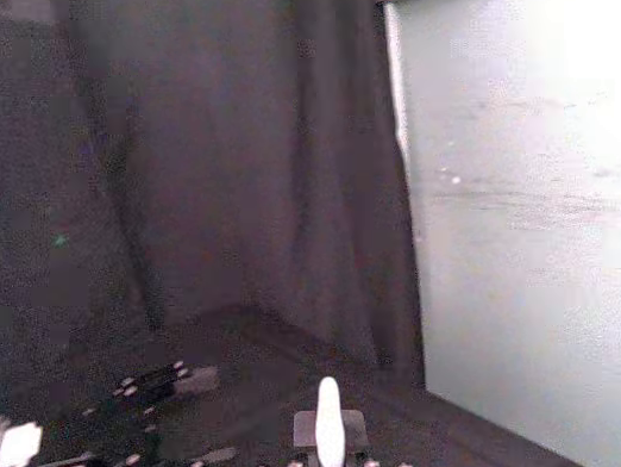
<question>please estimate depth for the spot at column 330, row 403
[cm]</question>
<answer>14.3 centimetres</answer>
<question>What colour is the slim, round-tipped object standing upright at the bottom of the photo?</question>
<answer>It is white.</answer>
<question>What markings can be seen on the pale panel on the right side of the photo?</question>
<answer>It has faint horizontal streaks or scuffs and a few small bright specks.</answer>
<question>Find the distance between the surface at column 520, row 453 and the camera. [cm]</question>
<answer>42.4 centimetres</answer>
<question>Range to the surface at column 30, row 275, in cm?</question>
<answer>64.7 centimetres</answer>
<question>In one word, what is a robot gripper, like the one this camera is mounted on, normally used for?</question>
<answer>Grasping</answer>
